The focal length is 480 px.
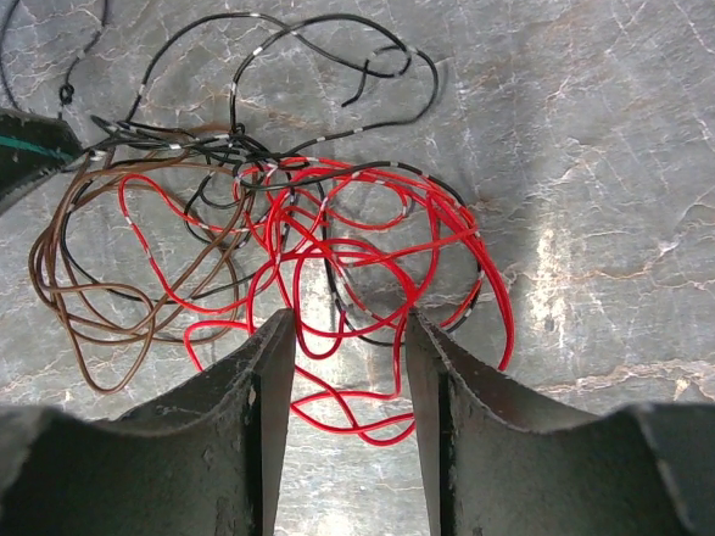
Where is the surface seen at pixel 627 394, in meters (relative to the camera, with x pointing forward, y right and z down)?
(0.159, 0.091, 0.042)

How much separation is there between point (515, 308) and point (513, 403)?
90mm

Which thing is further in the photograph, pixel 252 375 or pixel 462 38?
pixel 462 38

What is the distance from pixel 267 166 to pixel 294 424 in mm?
103

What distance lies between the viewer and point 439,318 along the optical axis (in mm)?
171

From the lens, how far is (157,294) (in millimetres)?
201

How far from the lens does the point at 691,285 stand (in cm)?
14.9

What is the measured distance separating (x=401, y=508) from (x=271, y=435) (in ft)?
0.35

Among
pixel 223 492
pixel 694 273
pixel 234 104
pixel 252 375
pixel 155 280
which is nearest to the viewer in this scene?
pixel 223 492

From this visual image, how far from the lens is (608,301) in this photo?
0.16 metres

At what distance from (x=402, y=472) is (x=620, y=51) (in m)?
0.16

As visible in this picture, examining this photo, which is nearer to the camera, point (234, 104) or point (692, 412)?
point (692, 412)

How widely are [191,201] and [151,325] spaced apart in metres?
0.06

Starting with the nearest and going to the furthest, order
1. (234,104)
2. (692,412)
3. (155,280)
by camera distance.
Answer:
(692,412)
(234,104)
(155,280)

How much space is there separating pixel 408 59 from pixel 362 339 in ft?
0.33

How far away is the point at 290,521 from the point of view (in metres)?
0.20

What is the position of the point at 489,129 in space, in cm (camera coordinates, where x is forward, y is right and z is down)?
(15.7, 4.4, -4.6)

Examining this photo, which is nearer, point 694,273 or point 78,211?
point 694,273

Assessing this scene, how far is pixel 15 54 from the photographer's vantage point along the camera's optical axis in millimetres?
202

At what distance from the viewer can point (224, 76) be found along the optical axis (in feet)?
0.58

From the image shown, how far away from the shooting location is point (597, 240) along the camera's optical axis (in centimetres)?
15.4

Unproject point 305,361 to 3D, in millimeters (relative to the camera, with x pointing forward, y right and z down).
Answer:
(188, -21, 37)

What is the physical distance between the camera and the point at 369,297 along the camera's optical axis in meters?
0.18
